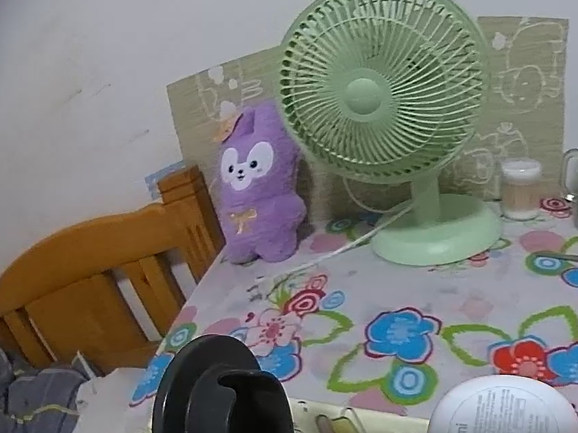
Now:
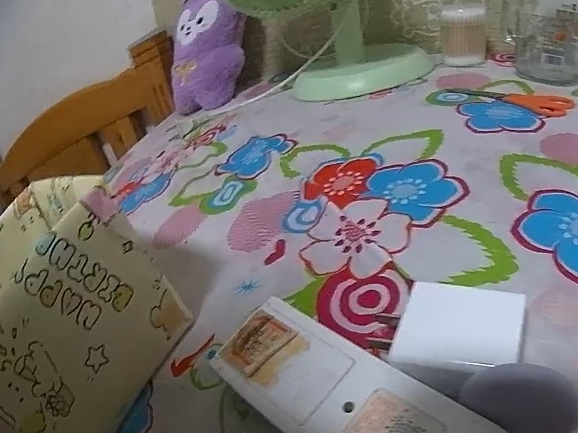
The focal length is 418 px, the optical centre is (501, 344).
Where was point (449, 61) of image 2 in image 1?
[512, 214]
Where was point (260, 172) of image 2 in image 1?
[427, 356]
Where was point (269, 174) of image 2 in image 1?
[439, 358]
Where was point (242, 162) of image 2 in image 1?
[390, 341]
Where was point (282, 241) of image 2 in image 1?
hidden
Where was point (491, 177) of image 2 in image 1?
out of view
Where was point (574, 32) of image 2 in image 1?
out of view
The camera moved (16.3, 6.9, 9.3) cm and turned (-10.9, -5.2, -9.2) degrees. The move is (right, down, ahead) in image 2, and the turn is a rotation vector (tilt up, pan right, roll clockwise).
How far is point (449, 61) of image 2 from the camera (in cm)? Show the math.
Match in image 1: (512, 214)
Lens distortion: too large to triangulate
Depth ~ 41.4 cm
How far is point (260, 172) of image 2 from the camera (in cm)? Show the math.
Match in image 1: (427, 356)
Lens distortion: too large to triangulate
Depth ~ 26.7 cm
